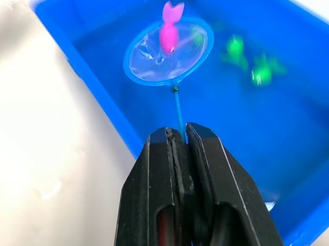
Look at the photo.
**Question:** checking depth order, the spot at (27, 204) or the spot at (4, 48) nearer the camera?
**Answer:** The spot at (27, 204) is nearer.

**Question:** distance camera the spot at (29, 215)
Give it in centimeters.
**Answer:** It's about 21.3cm away.

**Question:** Which sits further from the lens, the spot at (92, 228) or the spot at (79, 151)?
**Answer:** It's the spot at (79, 151).

**Question:** I want to know how far the pink fish located at (170, 34) is from the camera. Give it in centimeters.
**Answer:** The depth is 18.7cm.

**Question:** Could you estimate how far the spot at (36, 122) is from the camera? Give it in centimeters.
**Answer:** Depth: 25.2cm.

**Question:** Give me the direct distance from the spot at (36, 122) to the pink fish located at (170, 34). Give it in centimeters.
**Answer:** 17.8cm or so.

